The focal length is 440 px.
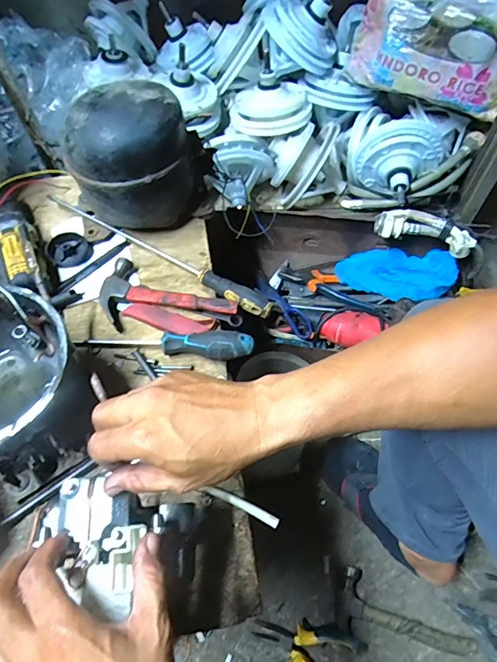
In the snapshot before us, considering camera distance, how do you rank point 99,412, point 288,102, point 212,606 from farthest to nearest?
point 288,102 → point 212,606 → point 99,412

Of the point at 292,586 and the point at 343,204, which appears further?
the point at 343,204

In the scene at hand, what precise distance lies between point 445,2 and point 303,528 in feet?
2.786

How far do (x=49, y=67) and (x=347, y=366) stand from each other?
34.75 inches

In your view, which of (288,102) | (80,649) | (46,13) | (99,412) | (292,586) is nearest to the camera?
(80,649)

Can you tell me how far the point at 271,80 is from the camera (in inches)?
30.44

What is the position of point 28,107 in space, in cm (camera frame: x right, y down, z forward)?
(-33.0, -33.6, 65.4)

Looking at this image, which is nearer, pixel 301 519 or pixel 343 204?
pixel 301 519

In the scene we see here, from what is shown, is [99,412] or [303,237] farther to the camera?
[303,237]

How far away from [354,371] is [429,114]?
690mm

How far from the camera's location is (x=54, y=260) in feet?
2.008

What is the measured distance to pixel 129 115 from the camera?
51.2cm

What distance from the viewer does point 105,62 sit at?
31.84 inches

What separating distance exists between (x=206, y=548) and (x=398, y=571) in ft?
1.398

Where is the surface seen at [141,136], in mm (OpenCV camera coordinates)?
(-124, -227, 507)

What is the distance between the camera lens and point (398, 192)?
0.754 m

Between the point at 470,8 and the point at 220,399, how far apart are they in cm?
68.3

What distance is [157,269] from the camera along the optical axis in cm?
61.8

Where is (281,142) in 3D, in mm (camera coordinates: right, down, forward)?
(60, -347, 799)

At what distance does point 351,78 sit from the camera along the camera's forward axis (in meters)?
0.764

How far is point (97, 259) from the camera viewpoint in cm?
62.9

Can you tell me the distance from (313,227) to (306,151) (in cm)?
14.5

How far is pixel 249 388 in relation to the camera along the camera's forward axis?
1.063ft
